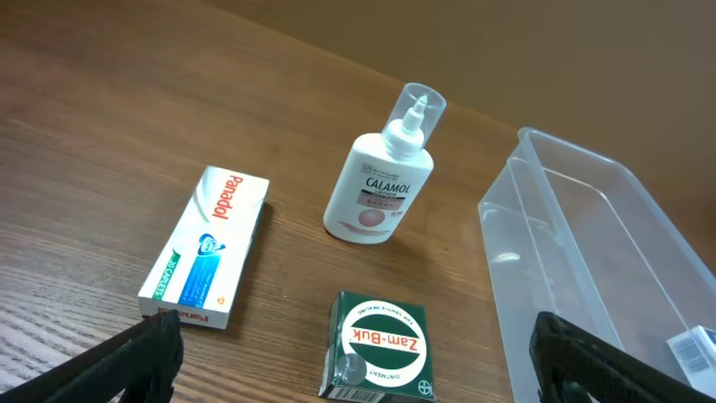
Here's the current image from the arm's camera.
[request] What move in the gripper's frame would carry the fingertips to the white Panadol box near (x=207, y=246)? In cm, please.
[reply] 9.7 to the left / 5.7 down / 12.7 forward
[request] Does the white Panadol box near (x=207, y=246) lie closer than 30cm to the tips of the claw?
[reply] Yes.
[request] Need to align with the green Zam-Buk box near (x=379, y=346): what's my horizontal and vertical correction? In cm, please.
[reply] 1.4 to the right / 10.6 down
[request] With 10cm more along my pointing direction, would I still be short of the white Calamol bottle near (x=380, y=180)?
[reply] Yes.
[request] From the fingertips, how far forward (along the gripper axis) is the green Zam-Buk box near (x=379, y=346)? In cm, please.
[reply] 9.2
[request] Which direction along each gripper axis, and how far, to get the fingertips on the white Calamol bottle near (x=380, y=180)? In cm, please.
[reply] 1.6 to the right / 2.8 down / 16.9 forward
